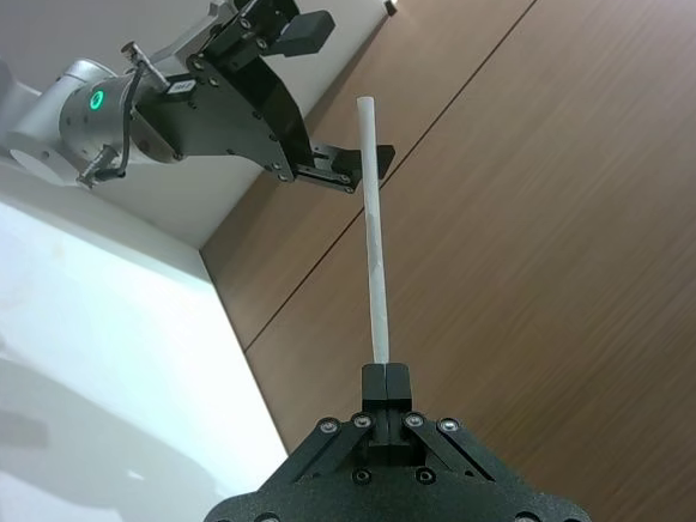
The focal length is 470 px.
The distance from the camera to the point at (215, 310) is 32 inches.
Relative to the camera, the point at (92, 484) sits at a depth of 16 inches.
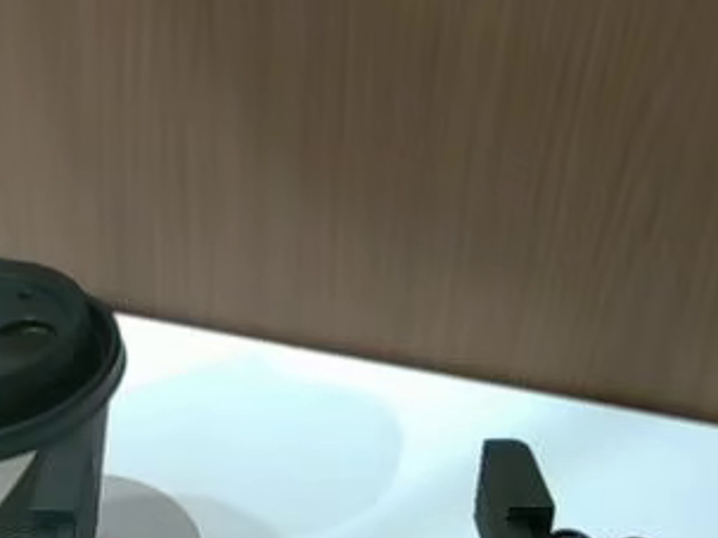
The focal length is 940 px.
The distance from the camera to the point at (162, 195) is 17 inches.
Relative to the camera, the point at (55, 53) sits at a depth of 16 inches.
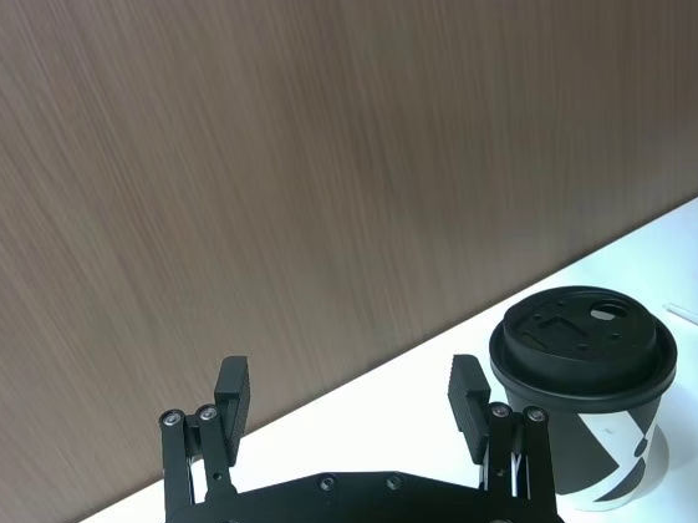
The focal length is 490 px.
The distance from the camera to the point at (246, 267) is 14 inches.
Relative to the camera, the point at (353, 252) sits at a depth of 16 inches.
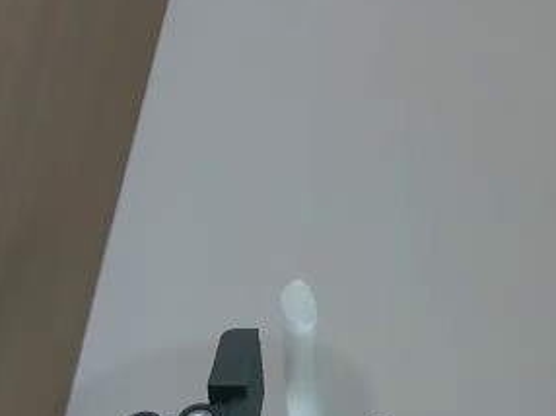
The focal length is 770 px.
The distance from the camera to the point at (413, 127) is 30 inches.
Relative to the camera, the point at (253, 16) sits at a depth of 31 inches.
